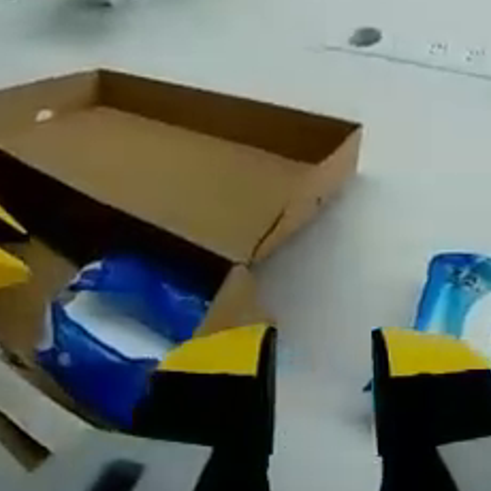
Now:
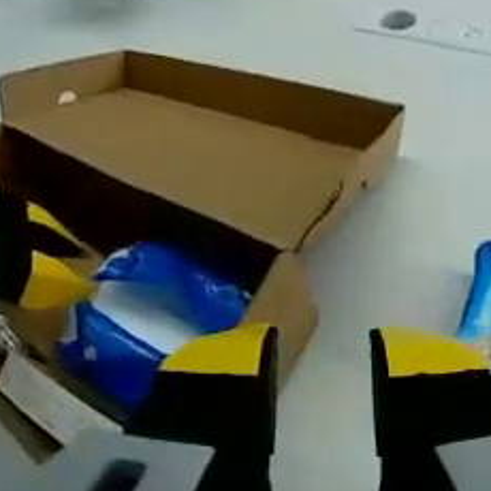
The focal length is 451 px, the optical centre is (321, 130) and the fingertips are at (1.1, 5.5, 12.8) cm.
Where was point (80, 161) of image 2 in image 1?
[52, 177]
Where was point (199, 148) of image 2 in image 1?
[167, 165]
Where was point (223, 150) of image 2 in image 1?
[189, 167]
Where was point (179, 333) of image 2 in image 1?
[145, 340]
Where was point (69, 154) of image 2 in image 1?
[43, 171]
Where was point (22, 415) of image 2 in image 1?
[3, 417]
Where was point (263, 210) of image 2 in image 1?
[220, 224]
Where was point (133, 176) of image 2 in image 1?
[101, 192]
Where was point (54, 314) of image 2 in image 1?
[30, 322]
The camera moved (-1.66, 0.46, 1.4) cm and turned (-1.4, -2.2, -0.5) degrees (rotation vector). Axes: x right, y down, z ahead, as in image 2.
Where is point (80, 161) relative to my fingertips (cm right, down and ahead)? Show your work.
Same point in image 1: (52, 177)
Lens distortion: too large to triangulate
Depth by eye: about 26.8 cm
Right of the camera: about -16.0 cm
Down from the camera: about 2.0 cm
Offset = (right, down, depth) - fingertips = (-16.0, 2.0, 26.8) - (1.1, 5.5, 12.8) = (-17.1, -3.5, 14.0) cm
Between the fingers? no
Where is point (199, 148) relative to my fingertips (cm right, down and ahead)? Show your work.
Same point in image 1: (167, 165)
Lens distortion: too large to triangulate
Depth by eye: about 32.0 cm
Right of the camera: about -8.9 cm
Down from the camera: about 1.3 cm
Offset = (right, down, depth) - fingertips = (-8.9, 1.3, 32.0) - (1.1, 5.5, 12.8) = (-10.0, -4.2, 19.2) cm
Between the fingers? no
